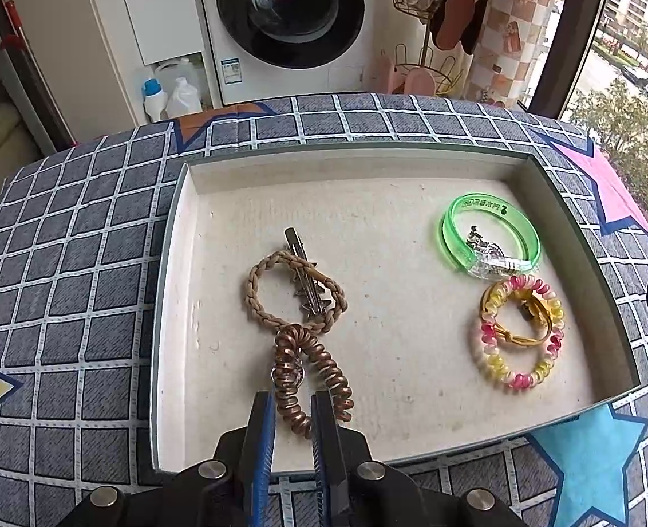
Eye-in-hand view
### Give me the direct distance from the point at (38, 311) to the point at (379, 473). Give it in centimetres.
26.8

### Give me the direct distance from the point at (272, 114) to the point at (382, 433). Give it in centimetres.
29.4

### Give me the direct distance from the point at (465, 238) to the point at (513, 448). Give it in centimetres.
14.5

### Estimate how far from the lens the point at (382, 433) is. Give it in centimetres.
16.7

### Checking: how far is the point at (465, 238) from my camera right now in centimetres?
24.1

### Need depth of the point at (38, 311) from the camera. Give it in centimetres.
20.3

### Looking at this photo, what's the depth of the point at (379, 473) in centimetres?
6.8

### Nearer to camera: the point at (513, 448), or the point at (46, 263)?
point at (513, 448)

